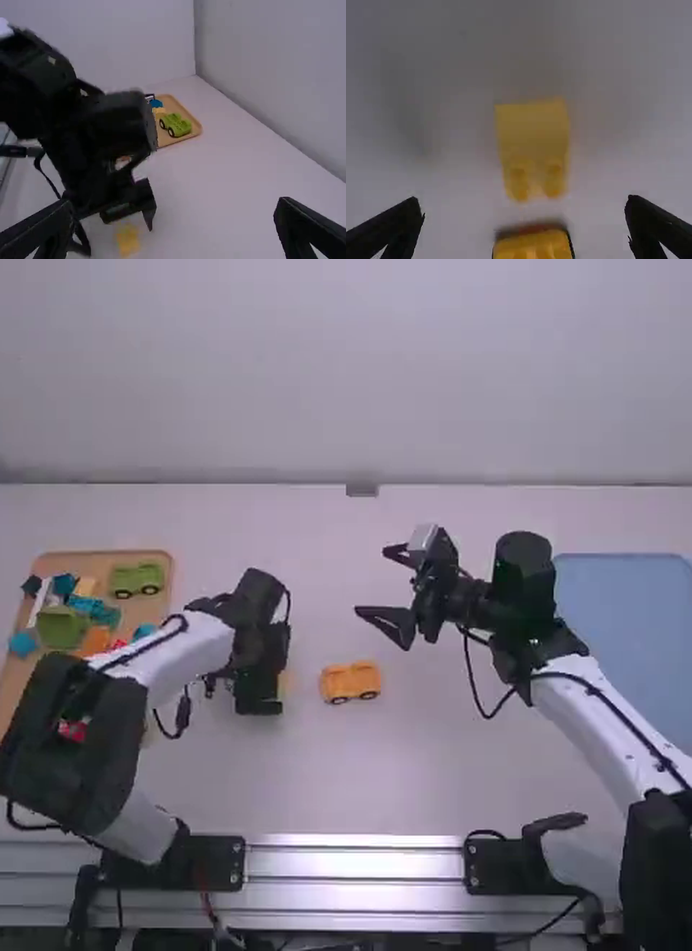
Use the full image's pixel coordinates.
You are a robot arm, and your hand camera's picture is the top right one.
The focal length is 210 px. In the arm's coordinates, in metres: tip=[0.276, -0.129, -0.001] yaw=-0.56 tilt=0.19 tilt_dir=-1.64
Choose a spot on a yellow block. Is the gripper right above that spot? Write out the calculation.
Yellow block: pixel (532, 145)
Where the gripper would land: (519, 161)
Gap right in the image ~ 0.006 m
Gap up in the image ~ 0.017 m
Image right, in the arm's axes = (cos(yaw), sin(yaw)) = (cos(-0.56), sin(-0.56)) = (0.847, -0.531)
Image up, in the arm's axes = (-sin(yaw), cos(yaw)) = (0.531, 0.847)
Move = gap right * image right + gap up * image up = 0.006 * (0.847, -0.531) + 0.017 * (0.531, 0.847) = (0.014, 0.011) m
Goal = tip + move = (0.276, -0.129) + (0.014, 0.011) = (0.290, -0.118) m
Length of the move = sqrt(0.014**2 + 0.011**2) = 0.018 m
Lined up (within 0.02 m)? 0.018 < 0.02, so yes
